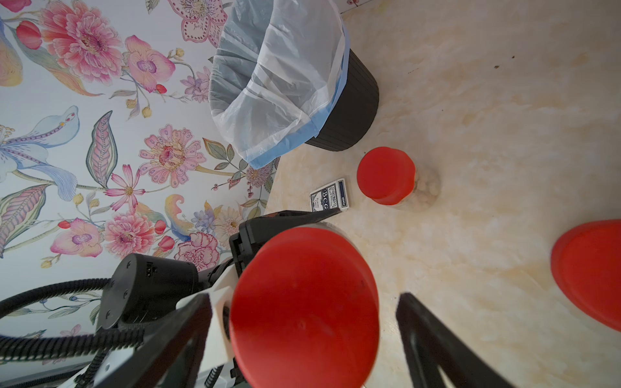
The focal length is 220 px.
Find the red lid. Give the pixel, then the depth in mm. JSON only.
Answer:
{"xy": [303, 303], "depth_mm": 90}

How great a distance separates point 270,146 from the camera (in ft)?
1.162

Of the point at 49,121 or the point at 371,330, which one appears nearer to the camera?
the point at 371,330

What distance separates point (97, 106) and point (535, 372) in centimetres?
81.8

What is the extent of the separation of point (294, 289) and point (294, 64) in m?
0.260

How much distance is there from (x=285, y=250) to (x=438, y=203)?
0.327m

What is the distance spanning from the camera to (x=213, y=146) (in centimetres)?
63.8

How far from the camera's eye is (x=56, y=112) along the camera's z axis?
0.436m

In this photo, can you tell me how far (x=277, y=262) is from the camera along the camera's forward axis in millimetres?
95

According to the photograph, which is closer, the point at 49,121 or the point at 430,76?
the point at 430,76

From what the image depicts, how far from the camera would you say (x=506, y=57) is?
303 millimetres

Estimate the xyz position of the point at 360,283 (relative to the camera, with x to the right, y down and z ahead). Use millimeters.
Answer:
(24, 38, 91)

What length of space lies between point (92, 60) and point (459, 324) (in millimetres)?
787

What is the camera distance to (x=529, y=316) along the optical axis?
0.818 feet

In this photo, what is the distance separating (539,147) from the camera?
265 mm

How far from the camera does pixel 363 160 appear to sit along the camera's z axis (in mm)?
300

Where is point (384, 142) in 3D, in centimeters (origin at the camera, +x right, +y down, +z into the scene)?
(15.9, -8.0, 42.7)

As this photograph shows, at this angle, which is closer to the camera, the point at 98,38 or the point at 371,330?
the point at 371,330
